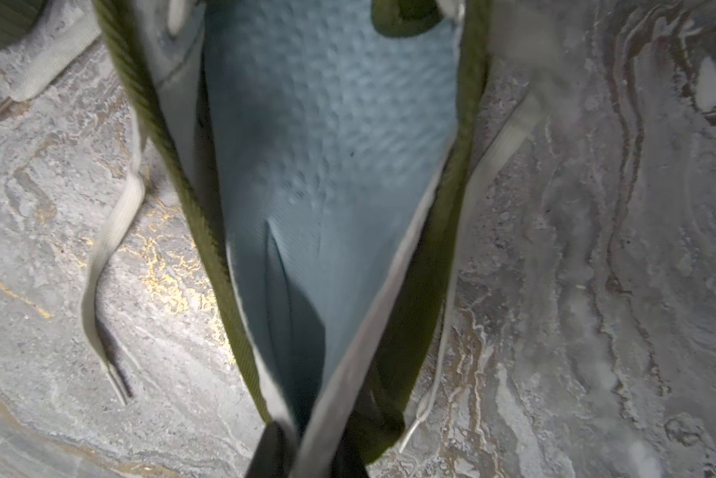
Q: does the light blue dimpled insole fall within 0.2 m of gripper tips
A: yes
